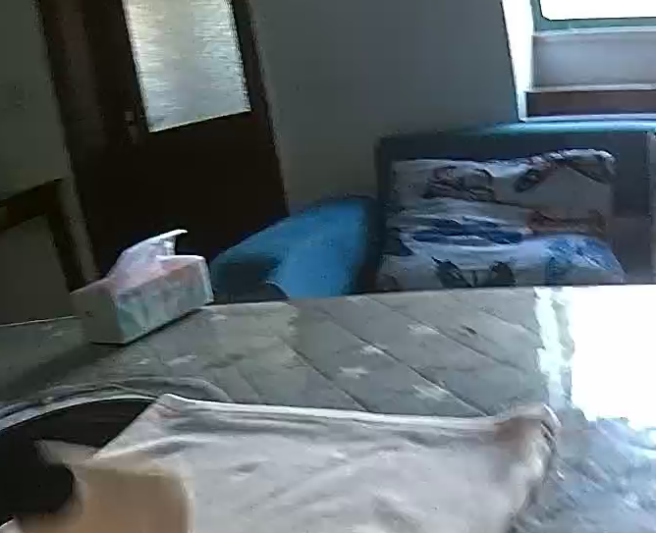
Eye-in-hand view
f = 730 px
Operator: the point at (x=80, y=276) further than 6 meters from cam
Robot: no
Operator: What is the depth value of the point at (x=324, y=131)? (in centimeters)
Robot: 223.3 centimeters from the camera.
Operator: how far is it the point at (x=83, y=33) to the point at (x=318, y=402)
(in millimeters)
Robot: About 2489 millimeters.
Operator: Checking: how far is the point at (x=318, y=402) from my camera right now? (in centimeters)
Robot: Looks like 49.4 centimeters.
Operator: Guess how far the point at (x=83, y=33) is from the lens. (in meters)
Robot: Close to 2.581 meters.
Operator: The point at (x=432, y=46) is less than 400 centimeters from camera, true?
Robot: yes
